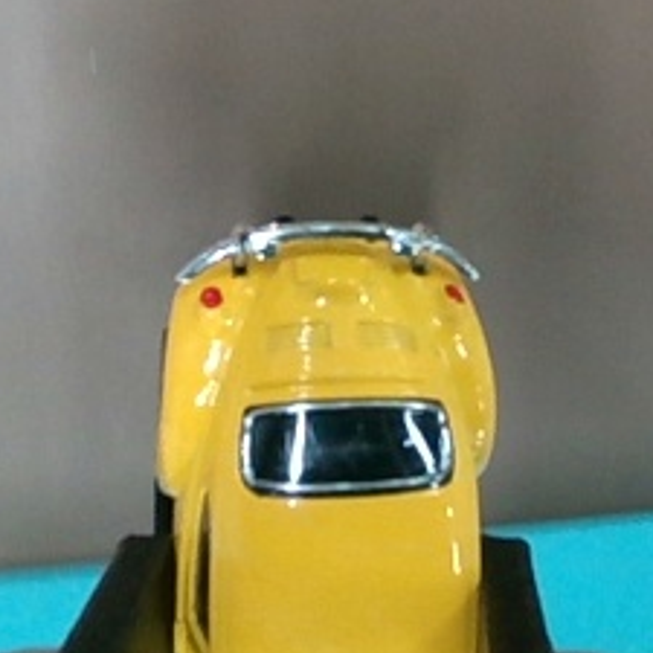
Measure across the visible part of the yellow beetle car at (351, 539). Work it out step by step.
Actual span: about 3.9 cm
Opposite edges: (174, 538), (476, 541)
Apparent span = sqrt((476 - 174)^2 + (541 - 538)^2) = 302 px
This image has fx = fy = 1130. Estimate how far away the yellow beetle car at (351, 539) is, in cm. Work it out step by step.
Depth = focal length * actual span / apparent span = 1130 * 3.9 / 302 = 14.6 cm
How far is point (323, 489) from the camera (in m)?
0.137
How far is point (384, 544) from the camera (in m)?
0.138
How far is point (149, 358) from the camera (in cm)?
30.9
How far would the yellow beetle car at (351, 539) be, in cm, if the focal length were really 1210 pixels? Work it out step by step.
Depth = focal length * actual span / apparent span = 1210 * 3.9 / 302 = 15.6 cm
